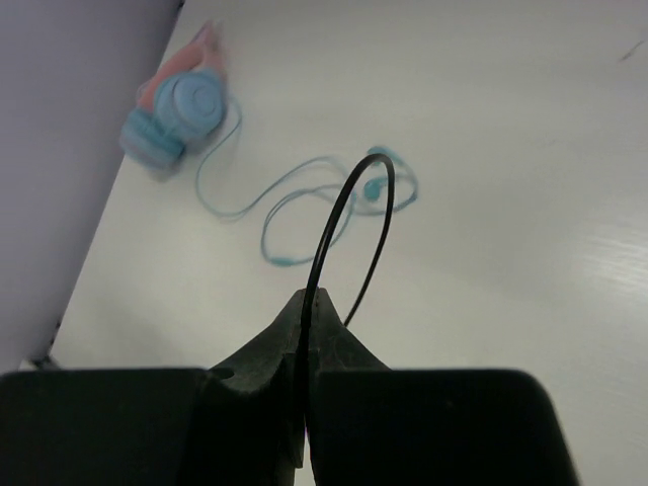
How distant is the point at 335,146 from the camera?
1.369 ft

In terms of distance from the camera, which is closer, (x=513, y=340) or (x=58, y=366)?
(x=513, y=340)

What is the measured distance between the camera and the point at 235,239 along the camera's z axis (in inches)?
18.36

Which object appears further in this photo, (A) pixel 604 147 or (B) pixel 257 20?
(B) pixel 257 20

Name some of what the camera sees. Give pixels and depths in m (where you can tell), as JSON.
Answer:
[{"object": "cable", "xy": [349, 218]}, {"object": "pink-and-blue cat-ear headphones", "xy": [177, 110], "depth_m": 0.475}]

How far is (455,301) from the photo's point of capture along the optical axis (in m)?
0.316

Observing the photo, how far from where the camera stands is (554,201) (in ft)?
0.964

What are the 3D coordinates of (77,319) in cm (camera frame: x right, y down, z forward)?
(-38.8, 11.5, 61.9)

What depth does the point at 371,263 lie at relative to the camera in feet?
1.192

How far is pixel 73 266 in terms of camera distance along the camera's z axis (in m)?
0.699

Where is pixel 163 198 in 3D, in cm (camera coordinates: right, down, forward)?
(-23.0, -6.7, 56.5)

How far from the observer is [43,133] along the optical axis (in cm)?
61.6

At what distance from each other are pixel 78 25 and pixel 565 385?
0.784 m

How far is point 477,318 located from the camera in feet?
0.998

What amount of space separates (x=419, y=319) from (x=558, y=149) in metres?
0.169

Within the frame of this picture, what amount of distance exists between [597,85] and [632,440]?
0.804ft

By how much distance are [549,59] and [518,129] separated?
62mm

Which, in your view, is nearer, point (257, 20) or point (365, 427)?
point (365, 427)
